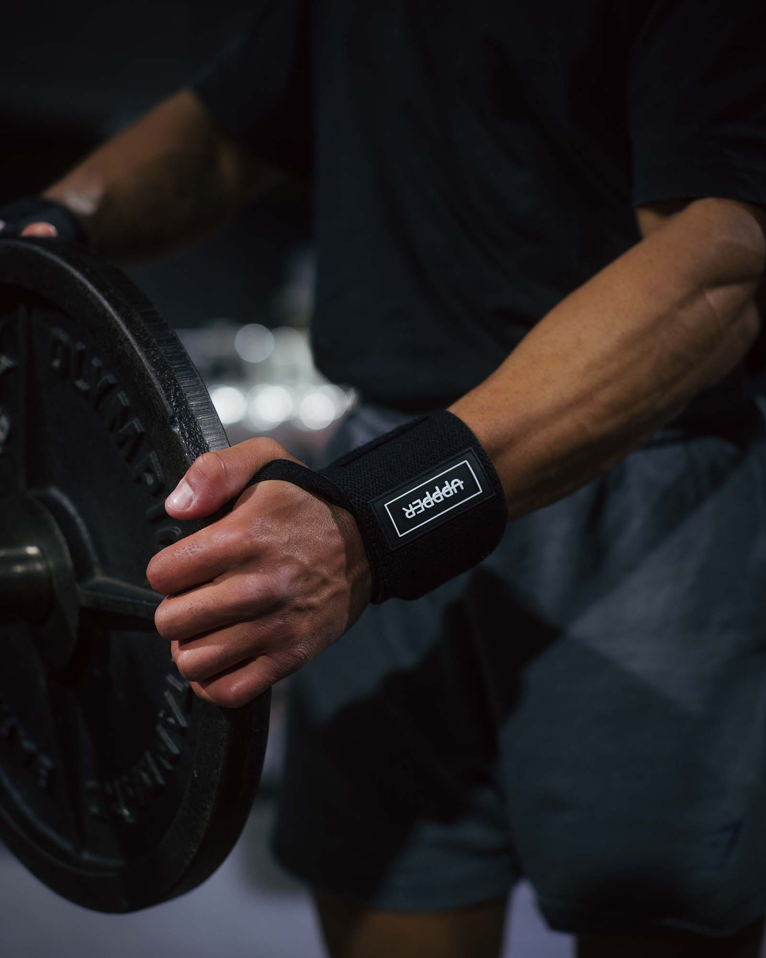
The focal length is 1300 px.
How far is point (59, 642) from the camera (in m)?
0.597
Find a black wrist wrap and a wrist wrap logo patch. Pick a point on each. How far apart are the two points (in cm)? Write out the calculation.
Black wrist wrap: at (413, 502), depth ~ 50.0 cm
Wrist wrap logo patch: at (432, 498), depth ~ 50.3 cm
Offset in the image plane ~ 0.7 cm
Depth offset = 50.3 - 50.0 = 0.3 cm
Distance = sqrt(offset in the image plane**2 + depth offset**2) = sqrt(0.7**2 + 0.3**2) = 0.8 cm
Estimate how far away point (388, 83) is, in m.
0.724
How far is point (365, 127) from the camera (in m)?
0.742
